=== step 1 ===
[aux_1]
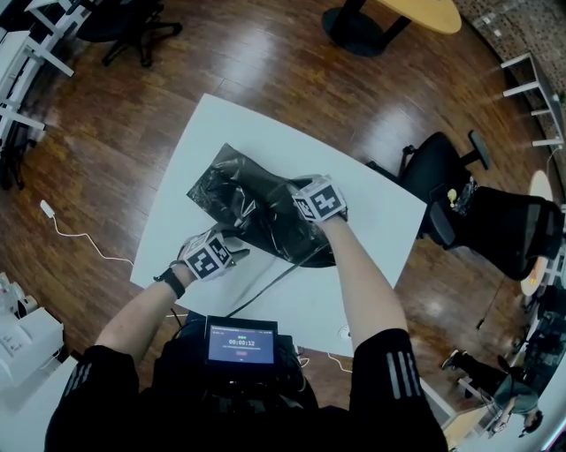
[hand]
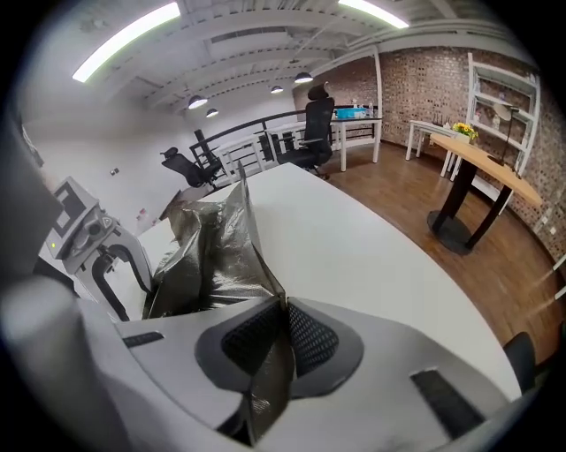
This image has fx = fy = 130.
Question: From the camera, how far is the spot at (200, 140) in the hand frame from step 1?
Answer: It's 256.6 cm away.

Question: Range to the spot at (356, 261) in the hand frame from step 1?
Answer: The spot at (356, 261) in the hand frame from step 1 sits about 12.9 cm away.

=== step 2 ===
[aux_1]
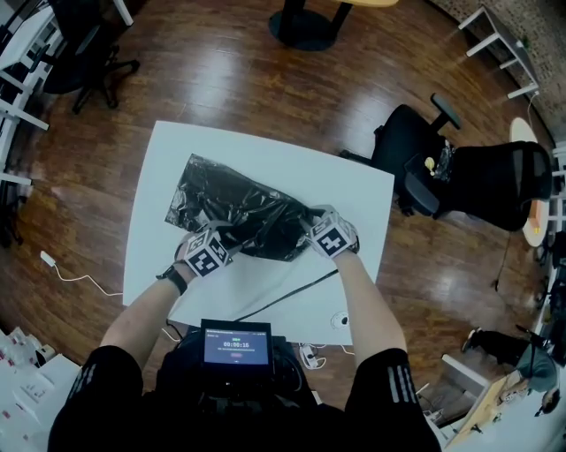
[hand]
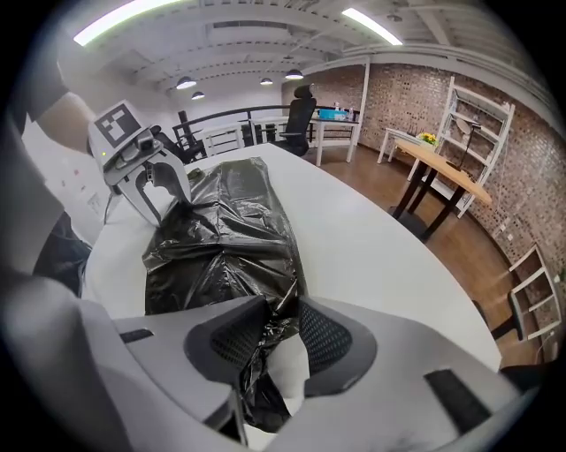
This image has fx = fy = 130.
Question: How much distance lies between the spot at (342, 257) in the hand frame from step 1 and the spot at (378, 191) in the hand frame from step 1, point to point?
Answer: They're about 171.0 cm apart.

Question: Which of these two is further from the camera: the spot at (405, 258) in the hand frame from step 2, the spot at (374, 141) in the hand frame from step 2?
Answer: Farther: the spot at (374, 141) in the hand frame from step 2

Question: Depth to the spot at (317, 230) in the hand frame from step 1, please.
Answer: It's about 17.2 cm away.

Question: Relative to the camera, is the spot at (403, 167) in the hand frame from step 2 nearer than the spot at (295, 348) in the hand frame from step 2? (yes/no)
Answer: no

